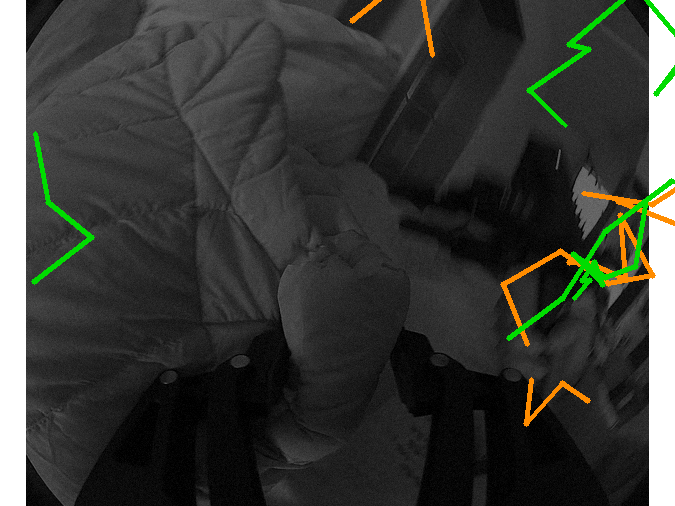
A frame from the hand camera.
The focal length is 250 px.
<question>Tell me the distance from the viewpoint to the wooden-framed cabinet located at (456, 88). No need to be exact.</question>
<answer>About 136 cm.</answer>
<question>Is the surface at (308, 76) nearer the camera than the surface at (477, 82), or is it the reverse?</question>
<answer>The surface at (308, 76).</answer>
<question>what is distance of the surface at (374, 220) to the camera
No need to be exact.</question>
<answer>About 46 cm.</answer>
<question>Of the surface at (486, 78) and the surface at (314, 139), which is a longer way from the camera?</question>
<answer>The surface at (486, 78).</answer>
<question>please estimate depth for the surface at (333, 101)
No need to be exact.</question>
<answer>About 39 cm.</answer>
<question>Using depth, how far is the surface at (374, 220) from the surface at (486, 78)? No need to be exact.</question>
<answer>About 167 cm.</answer>
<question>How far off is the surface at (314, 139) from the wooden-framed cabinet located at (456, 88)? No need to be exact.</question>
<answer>About 161 cm.</answer>
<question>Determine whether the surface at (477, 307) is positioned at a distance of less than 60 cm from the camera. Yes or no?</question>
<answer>Yes.</answer>
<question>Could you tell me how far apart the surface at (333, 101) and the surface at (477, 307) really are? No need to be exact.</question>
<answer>About 45 cm.</answer>
